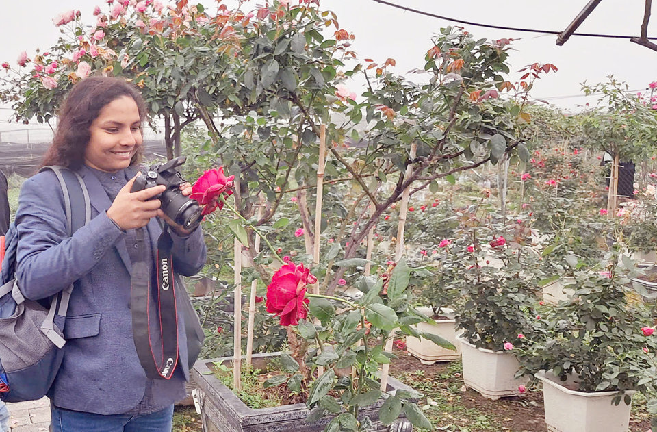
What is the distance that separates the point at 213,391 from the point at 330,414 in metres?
0.46

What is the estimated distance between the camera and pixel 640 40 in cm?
92

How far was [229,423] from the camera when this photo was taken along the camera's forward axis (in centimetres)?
190

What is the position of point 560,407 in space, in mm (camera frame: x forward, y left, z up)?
(2574, -962, -793)

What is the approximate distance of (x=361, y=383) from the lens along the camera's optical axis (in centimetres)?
157

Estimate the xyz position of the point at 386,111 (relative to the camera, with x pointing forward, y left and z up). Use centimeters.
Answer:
(192, -18, 32)

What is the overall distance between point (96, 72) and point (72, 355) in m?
1.71

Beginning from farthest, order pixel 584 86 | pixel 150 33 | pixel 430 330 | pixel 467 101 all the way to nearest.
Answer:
pixel 584 86 → pixel 430 330 → pixel 150 33 → pixel 467 101

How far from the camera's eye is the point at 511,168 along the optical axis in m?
6.89

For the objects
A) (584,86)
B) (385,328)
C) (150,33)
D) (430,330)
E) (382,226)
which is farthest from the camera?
(584,86)

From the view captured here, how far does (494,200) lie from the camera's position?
670cm

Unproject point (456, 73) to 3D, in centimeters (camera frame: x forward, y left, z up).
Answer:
(184, -38, 42)

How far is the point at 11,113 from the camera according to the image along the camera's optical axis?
15.3ft

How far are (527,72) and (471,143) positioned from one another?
0.29 m

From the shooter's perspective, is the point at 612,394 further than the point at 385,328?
Yes

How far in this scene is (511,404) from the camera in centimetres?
302

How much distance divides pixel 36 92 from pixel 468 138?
2.36 meters

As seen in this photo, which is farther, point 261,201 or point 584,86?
point 584,86

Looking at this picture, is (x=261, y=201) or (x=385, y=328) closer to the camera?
(x=385, y=328)

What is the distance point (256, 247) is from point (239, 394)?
526 mm

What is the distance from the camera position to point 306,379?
2035 mm

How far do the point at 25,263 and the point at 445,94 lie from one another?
4.21 feet

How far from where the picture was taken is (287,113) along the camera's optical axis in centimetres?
192
